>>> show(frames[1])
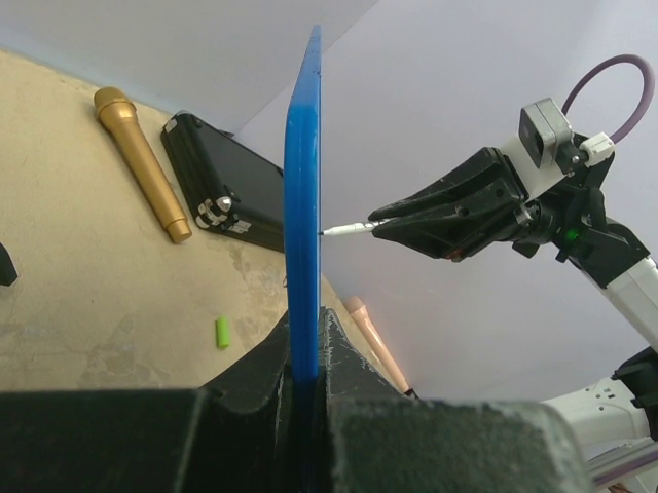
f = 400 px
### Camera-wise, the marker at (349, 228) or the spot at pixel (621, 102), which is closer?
The marker at (349, 228), I think.

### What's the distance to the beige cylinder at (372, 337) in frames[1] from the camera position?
Maybe 86.9 cm.

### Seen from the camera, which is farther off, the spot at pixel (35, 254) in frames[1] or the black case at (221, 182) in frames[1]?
Looks like the black case at (221, 182) in frames[1].

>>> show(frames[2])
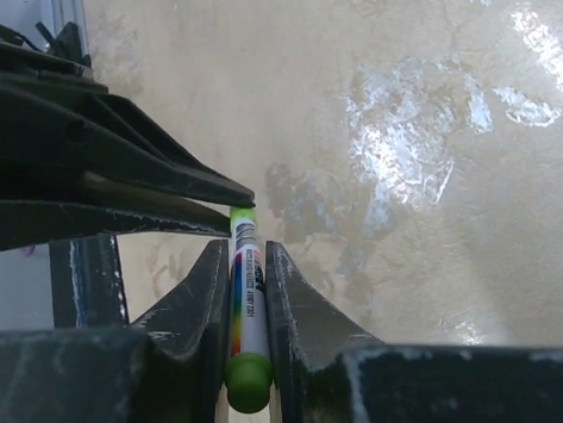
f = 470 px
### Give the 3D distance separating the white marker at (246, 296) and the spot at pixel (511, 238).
I'd say 15.3 cm.

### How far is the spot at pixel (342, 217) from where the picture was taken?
Roughly 27.9 cm from the viewpoint.

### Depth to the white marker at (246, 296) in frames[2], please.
Its depth is about 11.6 cm.

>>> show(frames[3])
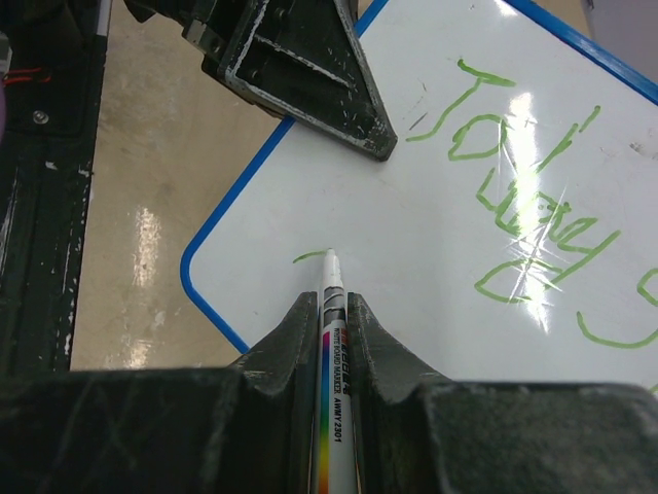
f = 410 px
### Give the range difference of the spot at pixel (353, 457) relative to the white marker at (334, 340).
Estimated -2.6 cm.

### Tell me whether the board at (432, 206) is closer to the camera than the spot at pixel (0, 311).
Yep

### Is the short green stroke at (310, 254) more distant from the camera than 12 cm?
Yep

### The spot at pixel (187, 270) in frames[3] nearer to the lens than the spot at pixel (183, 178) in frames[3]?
Yep

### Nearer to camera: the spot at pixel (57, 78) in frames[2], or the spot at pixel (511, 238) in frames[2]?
Closer: the spot at pixel (57, 78) in frames[2]

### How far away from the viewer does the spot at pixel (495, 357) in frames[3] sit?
Its depth is about 17.6 cm.

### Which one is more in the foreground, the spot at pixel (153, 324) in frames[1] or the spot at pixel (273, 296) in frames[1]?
Pretty sure it's the spot at pixel (153, 324) in frames[1].

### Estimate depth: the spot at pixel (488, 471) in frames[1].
3.3 cm.

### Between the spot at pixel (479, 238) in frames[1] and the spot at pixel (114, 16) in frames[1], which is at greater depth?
Probably the spot at pixel (114, 16) in frames[1].

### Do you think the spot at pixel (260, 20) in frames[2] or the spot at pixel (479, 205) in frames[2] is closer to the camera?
Pretty sure it's the spot at pixel (479, 205) in frames[2].

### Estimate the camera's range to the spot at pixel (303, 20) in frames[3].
That's 17.5 cm.

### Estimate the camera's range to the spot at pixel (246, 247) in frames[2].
About 15.3 cm from the camera.

